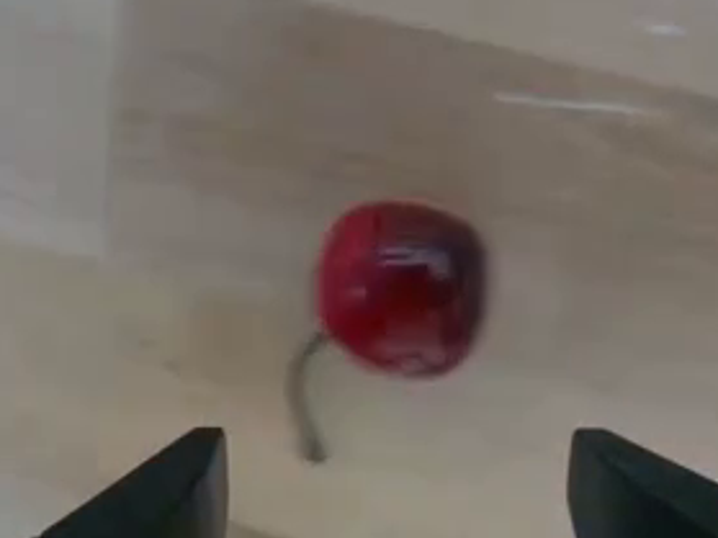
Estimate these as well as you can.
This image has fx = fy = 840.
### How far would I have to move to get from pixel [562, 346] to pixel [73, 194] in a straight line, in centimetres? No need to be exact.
approx 7 cm

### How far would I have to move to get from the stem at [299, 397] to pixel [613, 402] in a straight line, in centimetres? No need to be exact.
approx 5 cm

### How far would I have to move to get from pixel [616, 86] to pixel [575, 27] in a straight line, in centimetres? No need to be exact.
approx 1 cm

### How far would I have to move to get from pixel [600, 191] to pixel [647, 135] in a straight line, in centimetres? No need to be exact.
approx 1 cm

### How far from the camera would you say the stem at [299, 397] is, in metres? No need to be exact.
Depth: 0.13 m.

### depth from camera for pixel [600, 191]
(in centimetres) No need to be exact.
Looks like 11 cm.

